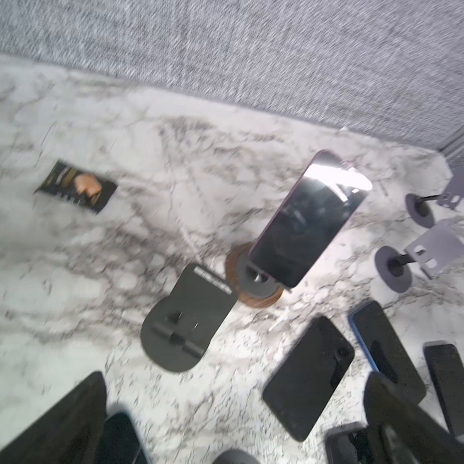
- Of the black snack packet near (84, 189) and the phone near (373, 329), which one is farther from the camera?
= phone
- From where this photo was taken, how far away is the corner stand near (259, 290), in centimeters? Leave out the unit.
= 36.3
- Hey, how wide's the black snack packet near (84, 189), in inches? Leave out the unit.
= 1.6
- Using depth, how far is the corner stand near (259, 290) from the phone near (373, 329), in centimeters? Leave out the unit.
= 19.4
